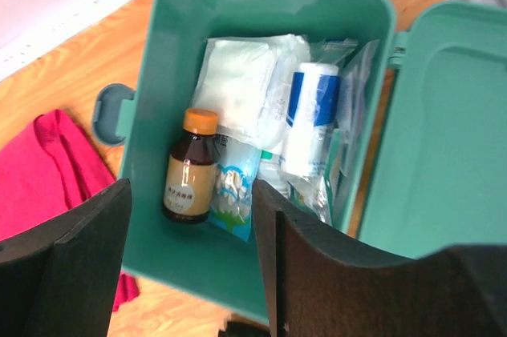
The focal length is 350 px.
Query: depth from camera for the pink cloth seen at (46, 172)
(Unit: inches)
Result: about 15.5 in
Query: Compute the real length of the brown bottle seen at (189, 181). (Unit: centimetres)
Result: about 10.2 cm
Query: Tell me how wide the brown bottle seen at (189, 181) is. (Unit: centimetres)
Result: about 4.1 cm
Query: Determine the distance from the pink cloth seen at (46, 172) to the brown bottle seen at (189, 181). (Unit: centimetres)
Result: about 19.4 cm
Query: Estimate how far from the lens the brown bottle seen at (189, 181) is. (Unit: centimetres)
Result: about 29.7 cm
